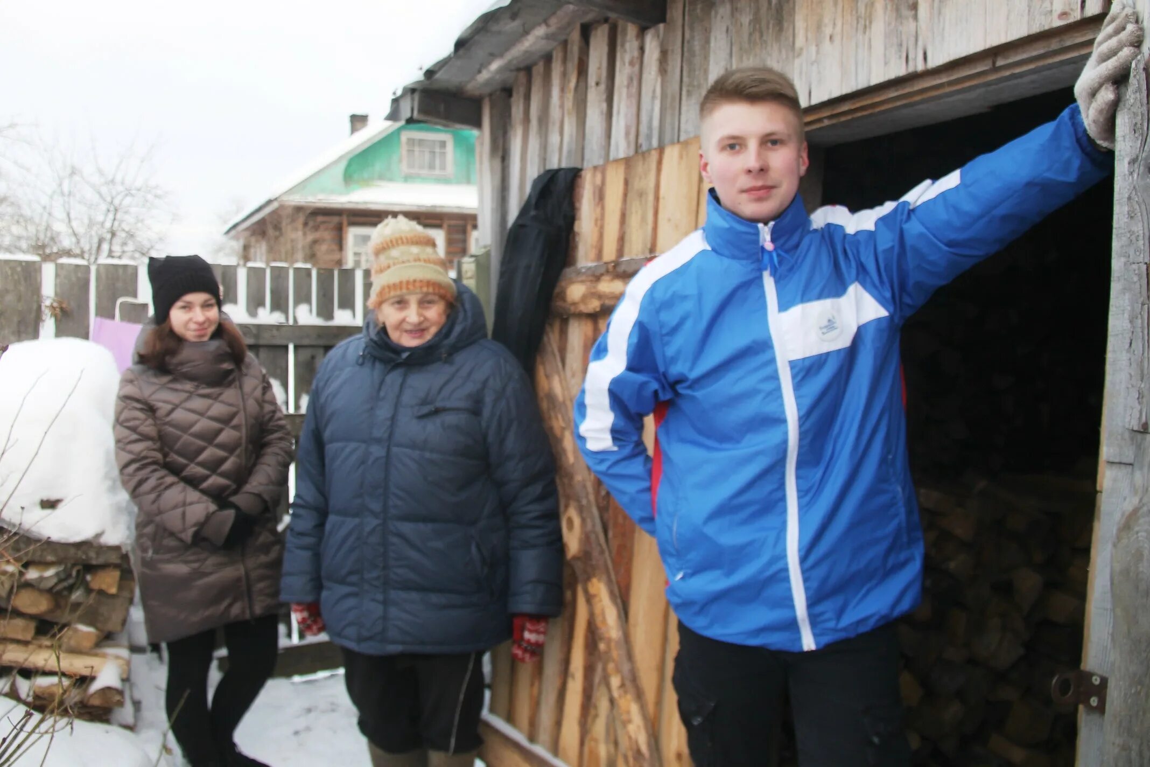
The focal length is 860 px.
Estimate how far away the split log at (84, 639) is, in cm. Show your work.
Opposite edges: (60, 636), (101, 639)
Actual span ≈ 16.0 cm
Span in pixels = √((101 - 60)² + (639 - 636)²) = 41 px
Distance = focal length × actual span / span in pixels = 860 × 16.0 / 41 = 335.6 cm
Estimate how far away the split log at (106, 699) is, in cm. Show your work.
Opposite edges: (84, 697), (124, 701)
Actual span ≈ 15.1 cm
Span in pixels = √((124 - 84)² + (701 - 697)²) = 40 px
Distance = focal length × actual span / span in pixels = 860 × 15.1 / 40 = 324.6 cm
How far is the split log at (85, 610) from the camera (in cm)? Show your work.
Opposite edges: (40, 618), (134, 582)
Actual span ≈ 39.8 cm
Span in pixels = √((134 - 40)² + (618 - 582)²) = 101 px
Distance = focal length × actual span / span in pixels = 860 × 39.8 / 101 = 338.9 cm
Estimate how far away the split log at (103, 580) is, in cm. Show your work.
Opposite edges: (86, 579), (120, 579)
Actual span ≈ 12.9 cm
Span in pixels = 120 - 86 = 34 px
Distance = focal length × actual span / span in pixels = 860 × 12.9 / 34 = 326.3 cm
